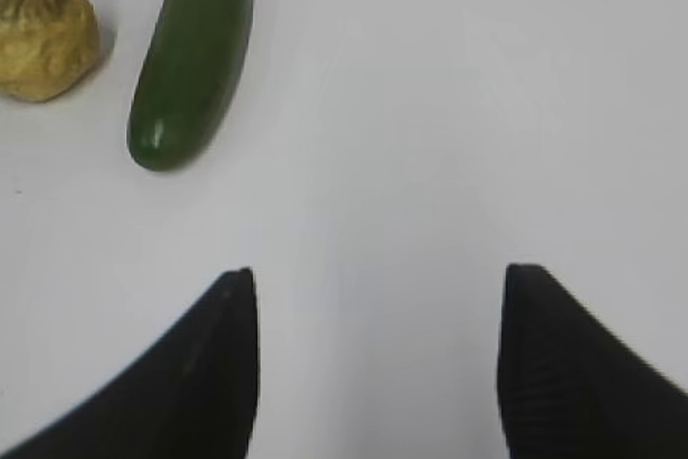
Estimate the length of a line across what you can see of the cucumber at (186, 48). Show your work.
True size ~ 5.1 cm
Endpoints: (152, 38), (241, 66)
Apparent size = sqrt((241 - 152)**2 + (66 - 38)**2) = 93 px
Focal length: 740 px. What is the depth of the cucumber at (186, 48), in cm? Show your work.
Distance from the camera = focal length * true size / apparent size = 740 * 5.1 / 93 = 40.6 cm
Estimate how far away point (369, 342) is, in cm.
34.9
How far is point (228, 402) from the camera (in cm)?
9.8
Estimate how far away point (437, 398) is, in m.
0.334
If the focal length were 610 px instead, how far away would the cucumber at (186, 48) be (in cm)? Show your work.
Distance from the camera = focal length * true size / apparent size = 610 * 5.1 / 93 = 33.5 cm
